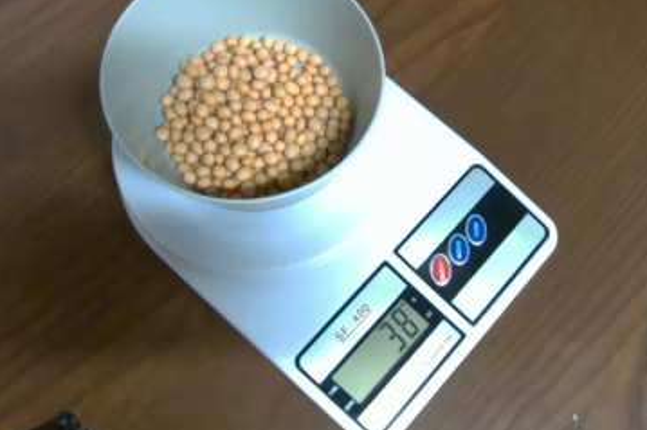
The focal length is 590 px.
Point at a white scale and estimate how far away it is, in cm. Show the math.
Position in the image: (364, 277)
Edge pixels: (228, 319), (424, 110)
Apparent span = sqrt((424 - 228)^2 + (319 - 110)^2) = 287 px
Real span: about 14.9 cm
Depth = focal length * real span / apparent span = 590 * 14.9 / 287 = 30.6 cm
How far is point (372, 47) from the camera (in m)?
0.262
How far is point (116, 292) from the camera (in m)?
0.302
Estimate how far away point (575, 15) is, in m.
0.369
